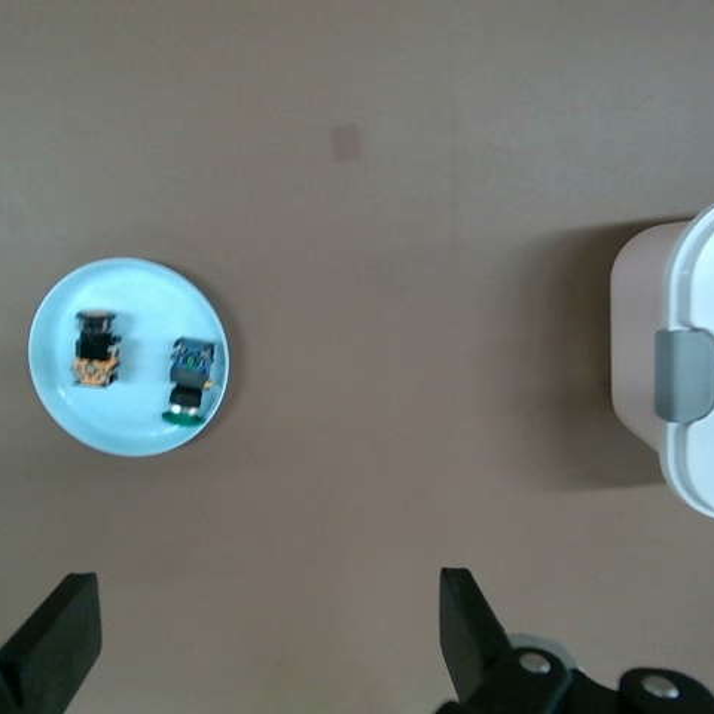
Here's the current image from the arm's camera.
The z-distance from the camera to the plate is 53.4 cm.
Side to side, the width of the plate is about 18.5 cm.
